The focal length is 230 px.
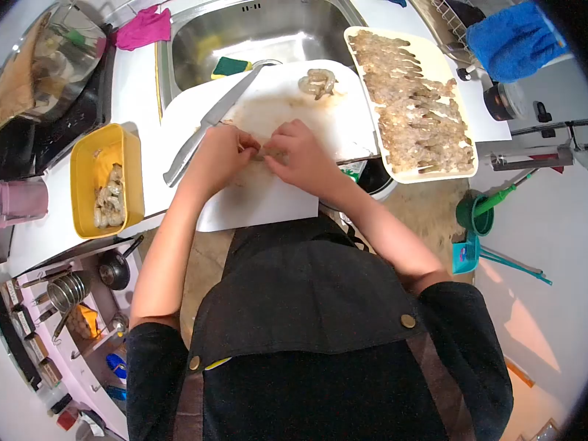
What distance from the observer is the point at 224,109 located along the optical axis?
0.33m

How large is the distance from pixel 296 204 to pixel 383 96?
0.876 feet

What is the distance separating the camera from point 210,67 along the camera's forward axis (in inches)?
19.14

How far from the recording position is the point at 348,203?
1.006ft

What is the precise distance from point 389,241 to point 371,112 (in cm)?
22.7

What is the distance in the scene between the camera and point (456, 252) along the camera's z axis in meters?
1.37

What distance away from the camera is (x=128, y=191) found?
0.968ft

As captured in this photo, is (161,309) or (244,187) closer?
(161,309)

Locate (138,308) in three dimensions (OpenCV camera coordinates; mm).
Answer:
(-202, 114, 227)

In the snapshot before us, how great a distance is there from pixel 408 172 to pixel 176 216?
378 mm

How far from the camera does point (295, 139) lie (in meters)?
0.28

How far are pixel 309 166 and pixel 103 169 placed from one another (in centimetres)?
41.3

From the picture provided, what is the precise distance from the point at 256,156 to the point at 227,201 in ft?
0.28

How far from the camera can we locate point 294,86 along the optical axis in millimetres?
345

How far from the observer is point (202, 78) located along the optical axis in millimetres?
486

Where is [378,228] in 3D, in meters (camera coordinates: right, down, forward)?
(0.120, 0.011, 0.304)

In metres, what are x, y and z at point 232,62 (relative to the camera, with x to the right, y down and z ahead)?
(-0.156, -0.438, 0.489)

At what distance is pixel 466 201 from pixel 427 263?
62.27 inches

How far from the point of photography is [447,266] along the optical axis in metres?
1.37
